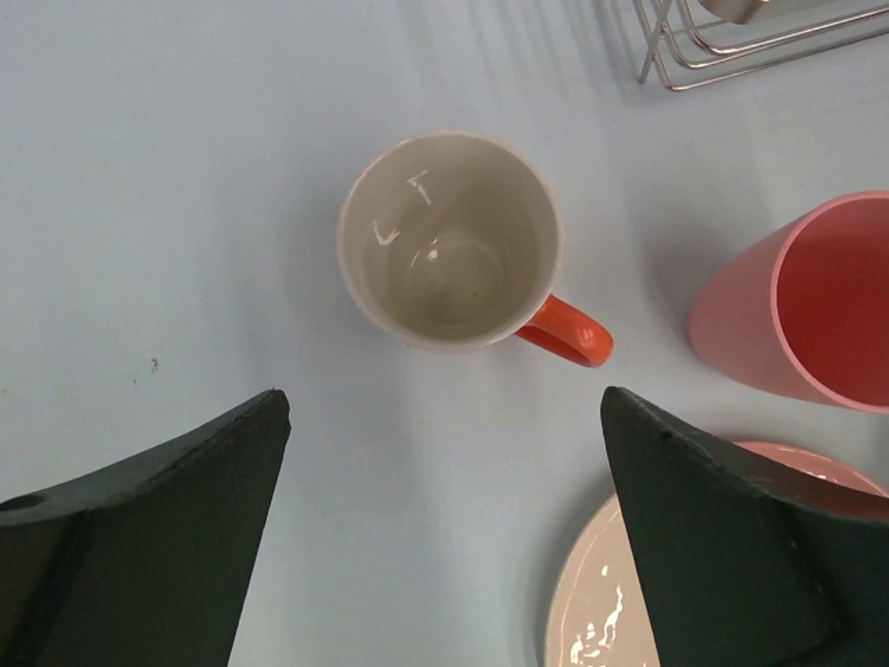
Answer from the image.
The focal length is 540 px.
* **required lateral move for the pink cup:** right
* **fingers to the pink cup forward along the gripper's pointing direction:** 9 cm
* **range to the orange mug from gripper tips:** 16 cm
